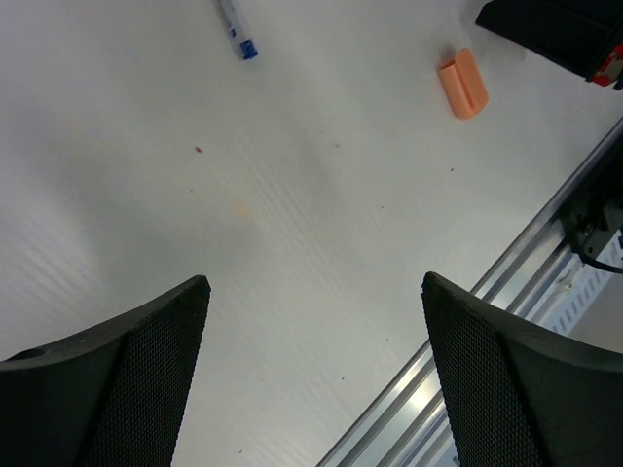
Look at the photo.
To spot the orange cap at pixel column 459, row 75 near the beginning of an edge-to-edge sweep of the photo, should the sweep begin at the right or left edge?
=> Right
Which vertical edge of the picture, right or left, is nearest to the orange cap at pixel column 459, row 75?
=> Right
